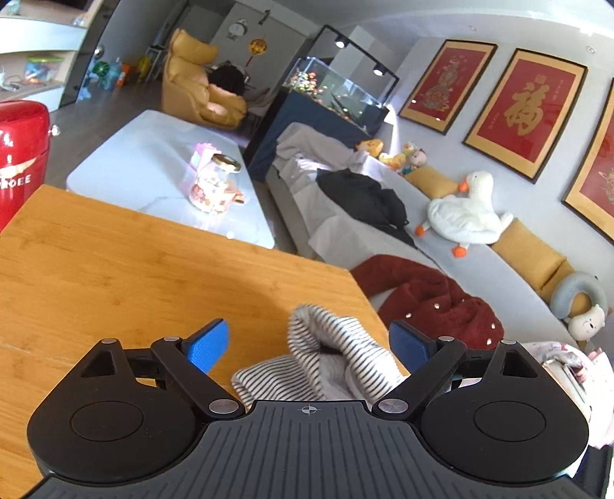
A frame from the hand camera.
Estimate how far the surface at <418, 207> lies from the surface at <394, 248> in the physical scene. Report lengths in feet. Tell me briefly. About 2.1 feet, straight-line.
From the camera's point of view, is the surface at <394, 217> more than 2.6 feet away? Return a boolean. true
please estimate depth for the surface at <302, 140>
Report lengths in feet. Tell me briefly. Estimated at 7.2 feet.
What's the camera's distance to the surface at <418, 207> in feet? Tell me briefly. 5.7 feet.
At what distance from the camera does the surface at <394, 248> appear in feet? Answer in a sentence. The camera is 4.1 feet from the surface at <394, 248>.
For this image, determine the depth of the surface at <413, 103>. Report lengths in feet. Tell me briefly. Close to 7.6 feet.
Using depth, how far is the surface at <394, 217> from the surface at <286, 220> in feet? Tell me briefly. 2.4 feet or so.
What's the camera depth reading for the surface at <286, 220> in feet? Tell me briefly. Maybe 6.2 feet.
